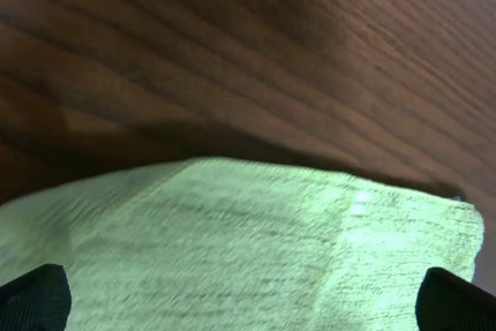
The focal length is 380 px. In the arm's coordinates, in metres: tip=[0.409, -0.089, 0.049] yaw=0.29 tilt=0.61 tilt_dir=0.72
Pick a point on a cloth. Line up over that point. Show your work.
Cloth: at (238, 261)
Where the gripper would land: (161, 219)
Gap right in the picture ≈ 0.033 m
Gap up in the picture ≈ -0.026 m
Picture right, in the arm's axes = (cos(yaw), sin(yaw)) = (cos(0.29), sin(0.29)) = (0.958, 0.286)
Picture up, in the arm's axes = (-sin(yaw), cos(yaw)) = (-0.286, 0.958)
Move = gap right × picture right + gap up × picture up = 0.033 × (0.958, 0.286) + (-0.026) × (-0.286, 0.958) = (0.039, -0.015) m
Target = tip + move = (0.409, -0.089) + (0.039, -0.015) = (0.448, -0.104) m
Length of the move = √(0.039² + (-0.015)²) = 0.042 m
Lined up before the move (within 0.02 m)? 0.042 ≥ 0.02, so no
